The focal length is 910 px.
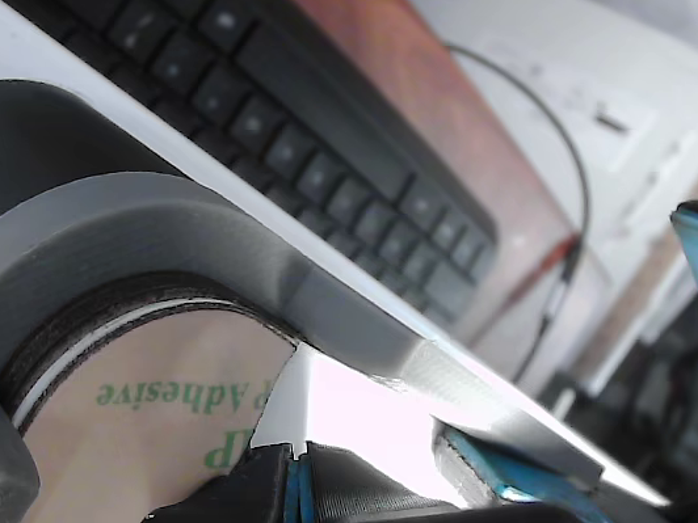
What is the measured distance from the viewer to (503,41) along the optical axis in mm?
2020

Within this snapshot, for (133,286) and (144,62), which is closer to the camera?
(133,286)

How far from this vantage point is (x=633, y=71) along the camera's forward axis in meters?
2.013

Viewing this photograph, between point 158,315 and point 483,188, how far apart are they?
0.702 m

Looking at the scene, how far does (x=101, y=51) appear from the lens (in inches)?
17.25

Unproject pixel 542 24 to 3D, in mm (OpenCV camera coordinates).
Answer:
(453, -567, 2036)

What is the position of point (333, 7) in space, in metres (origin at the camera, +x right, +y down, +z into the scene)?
(-0.011, -0.165, 0.564)

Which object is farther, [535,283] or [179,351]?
[535,283]

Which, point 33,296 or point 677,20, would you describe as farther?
point 677,20

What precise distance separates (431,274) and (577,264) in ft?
1.000

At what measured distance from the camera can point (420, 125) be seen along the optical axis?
684 millimetres

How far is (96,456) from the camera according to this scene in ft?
0.339

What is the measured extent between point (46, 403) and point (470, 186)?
0.691 meters

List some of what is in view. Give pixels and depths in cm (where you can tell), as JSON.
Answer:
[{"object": "protective film", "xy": [163, 441]}, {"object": "black keyboard", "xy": [287, 108], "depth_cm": 55.8}, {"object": "grey fixture", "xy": [144, 223], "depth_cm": 10.4}]

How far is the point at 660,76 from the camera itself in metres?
2.013

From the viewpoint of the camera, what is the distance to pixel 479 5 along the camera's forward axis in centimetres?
204.1

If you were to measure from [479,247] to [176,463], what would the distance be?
71.4cm

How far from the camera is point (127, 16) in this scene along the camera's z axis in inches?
17.25
